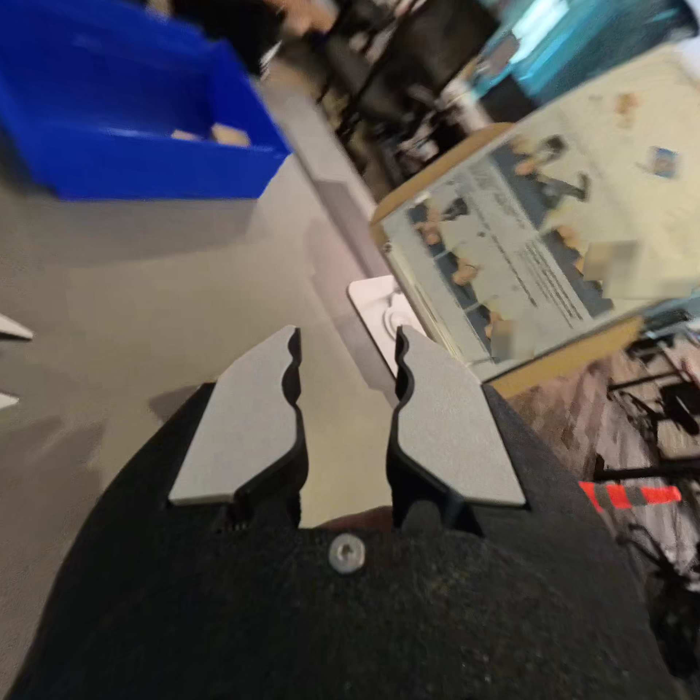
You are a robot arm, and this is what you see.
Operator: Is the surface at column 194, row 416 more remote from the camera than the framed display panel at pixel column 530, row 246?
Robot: Nope
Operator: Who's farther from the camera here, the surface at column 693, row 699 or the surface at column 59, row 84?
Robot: surface at column 693, row 699
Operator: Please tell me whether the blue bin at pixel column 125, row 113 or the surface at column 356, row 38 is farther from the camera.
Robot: surface at column 356, row 38
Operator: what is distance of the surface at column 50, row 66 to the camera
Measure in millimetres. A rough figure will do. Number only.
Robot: 366
